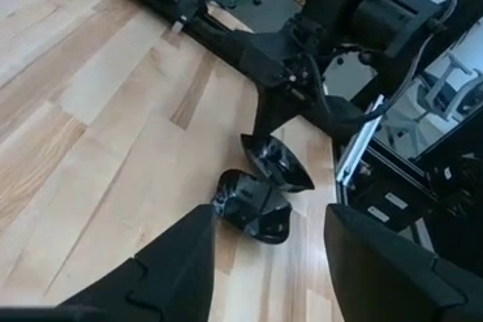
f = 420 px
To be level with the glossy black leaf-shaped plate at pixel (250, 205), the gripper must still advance 28 centimetres.
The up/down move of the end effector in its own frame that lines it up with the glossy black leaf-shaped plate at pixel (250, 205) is 14 centimetres down.
